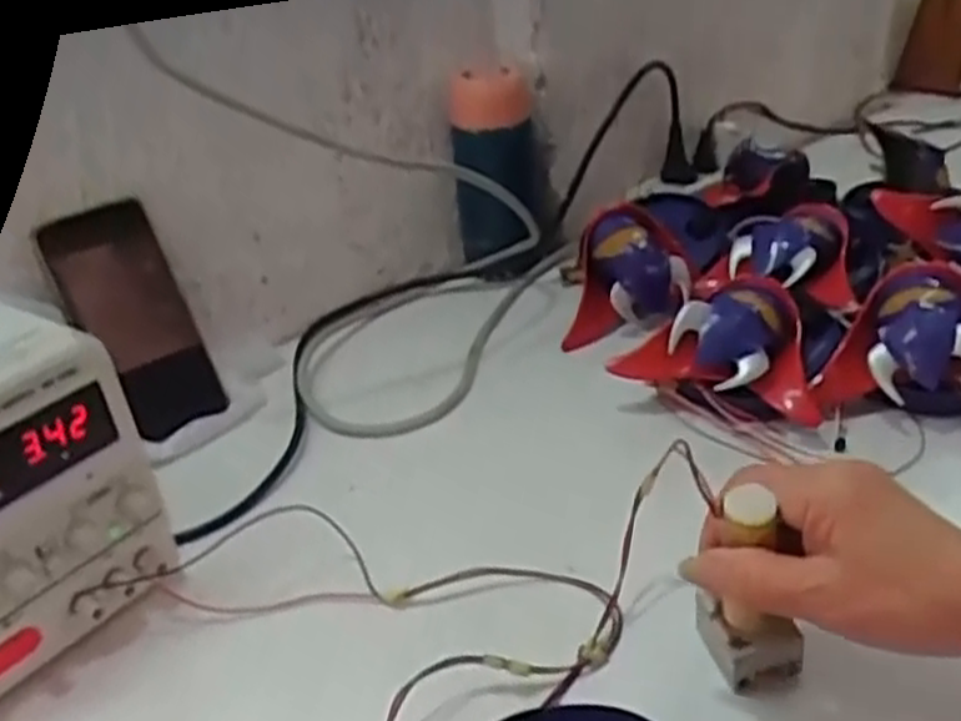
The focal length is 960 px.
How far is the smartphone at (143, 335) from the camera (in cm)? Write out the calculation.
Edge pixels: (80, 212), (180, 429)
Actual span across the view ≈ 16.4 cm
Span in the image = √((180 - 80)² + (429 - 212)²) = 239 px
Depth = focal length · actual span / span in the image = 960 · 16.4 / 239 = 65.9 cm
